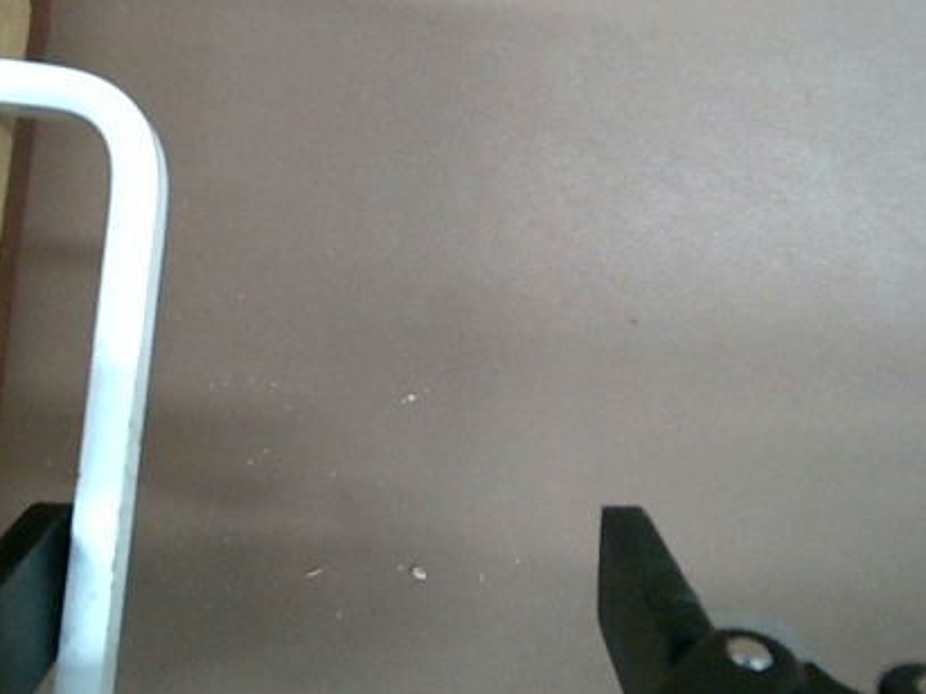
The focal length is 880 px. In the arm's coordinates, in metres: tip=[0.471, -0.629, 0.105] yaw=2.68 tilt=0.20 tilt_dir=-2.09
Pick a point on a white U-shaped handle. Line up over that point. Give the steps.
White U-shaped handle: pixel (12, 86)
Going straight down, the gripper lands at: (361, 459)
Gap right in the image ≈ -0.051 m
Gap up in the image ≈ 0.082 m
Image right, in the arm's axes = (cos(yaw), sin(yaw)) = (cos(2.68), sin(2.68)) = (-0.895, 0.445)
Image up, in the arm's axes = (-sin(yaw), cos(yaw)) = (-0.445, -0.895)
Move = gap right · image right + gap up · image up = -0.051 · (-0.895, 0.445) + 0.082 · (-0.445, -0.895) = (0.009, -0.096) m
New position = tip + move = (0.471, -0.629) + (0.009, -0.096) = (0.480, -0.725) m
Length of the move = √(0.009² + (-0.096)²) = 0.096 m
Lined up before moving (within 0.02 m)? 0.096 ≥ 0.02, so no
